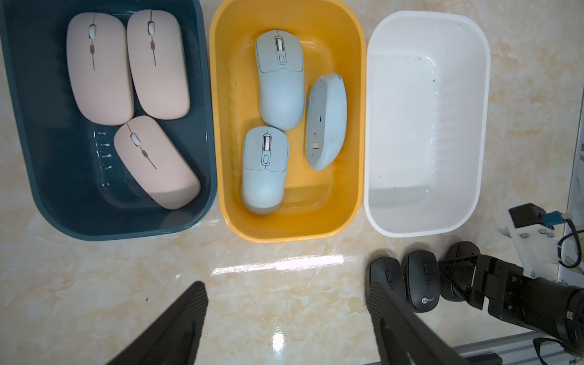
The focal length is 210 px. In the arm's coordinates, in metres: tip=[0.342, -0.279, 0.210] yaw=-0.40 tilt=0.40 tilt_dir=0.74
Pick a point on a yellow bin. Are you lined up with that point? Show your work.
Yellow bin: at (218, 157)
Spot straight below the gripper: (266, 207)
Gap right in the picture ≈ -0.050 m
Gap up in the picture ≈ 0.058 m
Picture right, in the arm's axes = (cos(yaw), sin(yaw)) = (cos(-0.40), sin(-0.40)) = (0.921, -0.389)
Picture up, in the arm's axes = (-sin(yaw), cos(yaw)) = (0.389, 0.921)
Move = gap right * picture right + gap up * picture up = -0.050 * (0.921, -0.389) + 0.058 * (0.389, 0.921) = (-0.023, 0.073) m
Target = tip + move = (0.342, -0.279) + (-0.023, 0.073) = (0.319, -0.206) m
Distance to move = sqrt((-0.023)^2 + 0.073^2) = 0.077 m
Lined up (within 0.02 m)? 0.077 >= 0.02, so no
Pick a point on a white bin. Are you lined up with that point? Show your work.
White bin: at (484, 94)
Spot straight below the gripper: (266, 207)
Gap right in the picture ≈ 0.267 m
Gap up in the picture ≈ 0.129 m
Picture right, in the arm's axes = (cos(yaw), sin(yaw)) = (cos(-0.40), sin(-0.40)) = (0.921, -0.389)
Picture up, in the arm's axes = (-sin(yaw), cos(yaw)) = (0.389, 0.921)
Move = gap right * picture right + gap up * picture up = 0.267 * (0.921, -0.389) + 0.129 * (0.389, 0.921) = (0.296, 0.015) m
Target = tip + move = (0.342, -0.279) + (0.296, 0.015) = (0.638, -0.264) m
Distance to move = sqrt(0.296^2 + 0.015^2) = 0.296 m
Lined up (within 0.02 m)? 0.296 >= 0.02, so no
